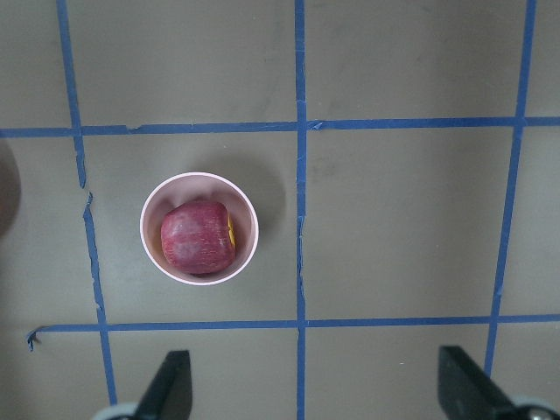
> I'm trying to aim at the bowl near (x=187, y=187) — tell me the sideways and up/down shift.
1) right: 118 millimeters and down: 54 millimeters 2) right: 118 millimeters and up: 54 millimeters 3) left: 118 millimeters and up: 54 millimeters 4) left: 118 millimeters and down: 54 millimeters
3
> Still short of the apple after the jaws advance 90 millimeters straight ahead?
1) Yes 2) No
1
> Do I correct left or right to get aligned with the apple?
1) right 2) left
2
> The bowl — depth?
1) 446 millimeters 2) 632 millimeters
1
> To aim at the apple, must I shift up or down in what my camera sees?
1) down 2) up
2
